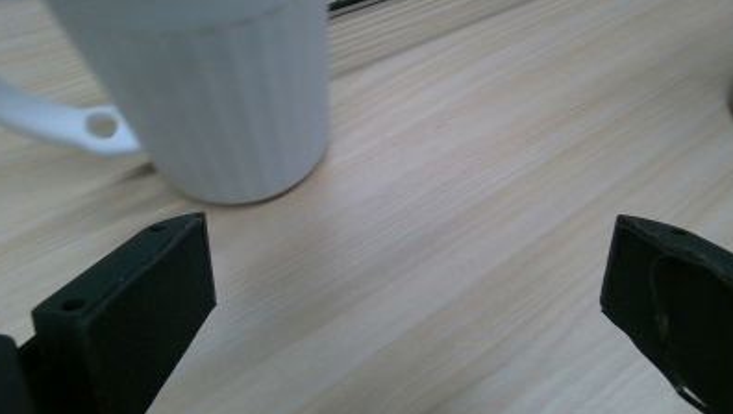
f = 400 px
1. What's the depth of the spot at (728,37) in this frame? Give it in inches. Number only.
10.1
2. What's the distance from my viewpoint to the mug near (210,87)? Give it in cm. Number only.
12.3
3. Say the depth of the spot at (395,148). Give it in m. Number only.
0.196
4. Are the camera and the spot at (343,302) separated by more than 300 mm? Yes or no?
No.
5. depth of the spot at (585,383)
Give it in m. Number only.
0.141
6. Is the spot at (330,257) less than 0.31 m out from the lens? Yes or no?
Yes.
